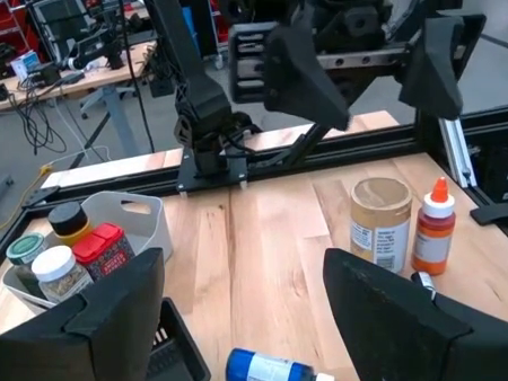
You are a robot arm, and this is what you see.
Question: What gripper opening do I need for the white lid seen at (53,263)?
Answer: Approx. 0.043 m

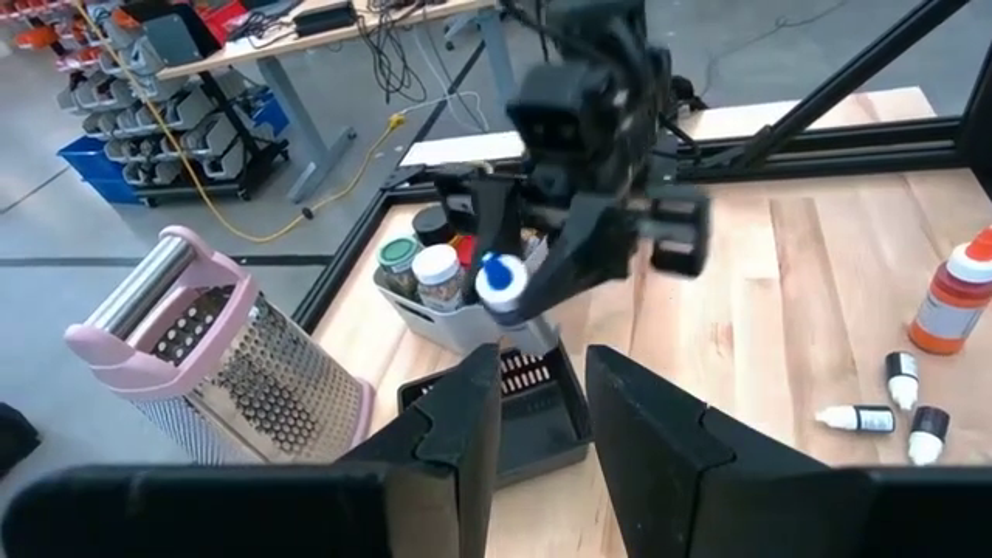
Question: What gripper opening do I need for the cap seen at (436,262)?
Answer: Approx. 0.041 m

